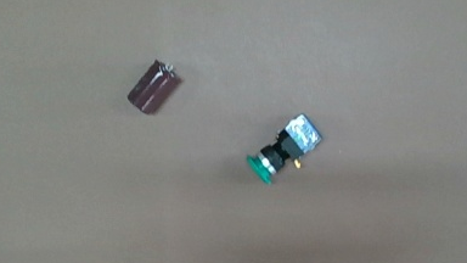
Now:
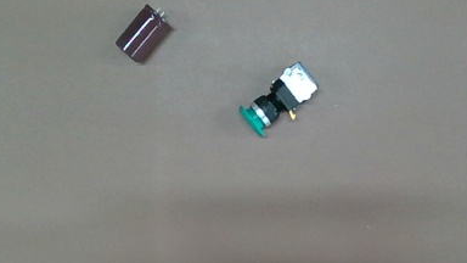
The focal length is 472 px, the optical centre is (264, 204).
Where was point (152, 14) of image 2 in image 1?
[161, 69]
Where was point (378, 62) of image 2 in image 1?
[380, 111]
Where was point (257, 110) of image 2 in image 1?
[263, 159]
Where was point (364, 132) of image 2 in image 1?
[367, 177]
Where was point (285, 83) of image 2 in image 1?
[289, 134]
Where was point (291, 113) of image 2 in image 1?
[296, 162]
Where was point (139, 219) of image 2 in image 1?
[152, 260]
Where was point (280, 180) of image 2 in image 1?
[286, 223]
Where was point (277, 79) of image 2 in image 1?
[282, 130]
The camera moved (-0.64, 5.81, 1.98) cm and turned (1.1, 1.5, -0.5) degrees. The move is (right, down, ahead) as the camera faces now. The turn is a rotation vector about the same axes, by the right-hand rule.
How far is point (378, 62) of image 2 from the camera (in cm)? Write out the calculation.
In image 1: (380, 111)
Lens distortion: small
Without the rotation = (380, 111) rotated by (-1.1, -1.5, 0.5) degrees = (367, 122)
Disparity in y = 122 − 62 = 60 px
Pixels from centre = 122 − 204 = -82 px
Depth = (focal length × move down − pixels from centre × move ahead) ÷ disparity = (472 × 5.81 − (-82) × 1.98) ÷ 60 = (2742.32 − (-162.36)) ÷ 60 = 2904.68 ÷ 60 = 48.4 cm
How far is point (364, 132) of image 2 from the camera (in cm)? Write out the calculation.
In image 1: (367, 177)
Lens distortion: small
Without the rotation = (367, 177) rotated by (-1.1, -1.5, 0.5) degrees = (354, 187)
Disparity in y = 187 − 132 = 55 px
Pixels from centre = 187 − 204 = -17 px
Depth = (focal length × move down − pixels from centre × move ahead) ÷ disparity = (472 × 5.81 − (-17) × 1.98) ÷ 55 = (2742.32 − (-33.66)) ÷ 55 = 2775.98 ÷ 55 = 50.5 cm
